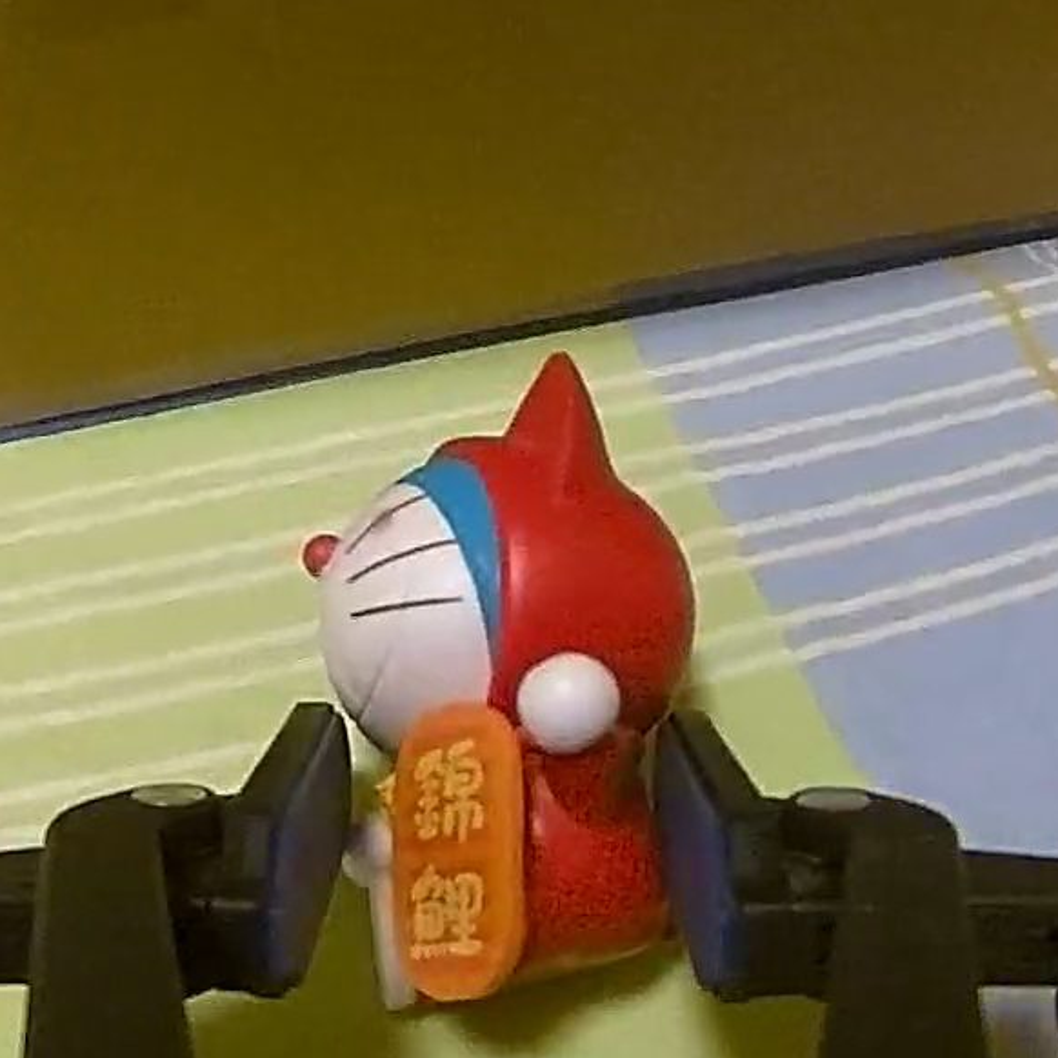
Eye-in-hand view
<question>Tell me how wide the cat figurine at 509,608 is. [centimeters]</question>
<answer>3.9 cm.</answer>
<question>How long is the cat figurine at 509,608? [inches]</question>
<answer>2.4 in.</answer>
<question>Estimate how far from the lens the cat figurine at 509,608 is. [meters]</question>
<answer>0.141 m.</answer>
